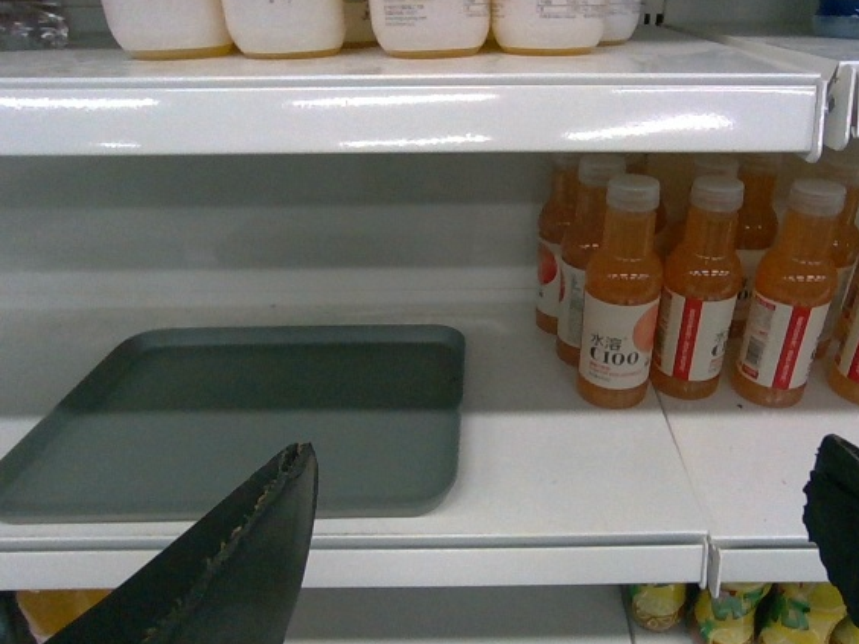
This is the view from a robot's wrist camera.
Q1. Along the gripper's pointing direction, would the shelf lip @ 501,564 lie beyond a 0.28 metres advance? True or false?
A1. false

Q2. left/right + up/down from the gripper's centerline to the shelf lip @ 501,564
Answer in a sentence.
A2. 0.010 metres to the left and 0.276 metres down should do it.

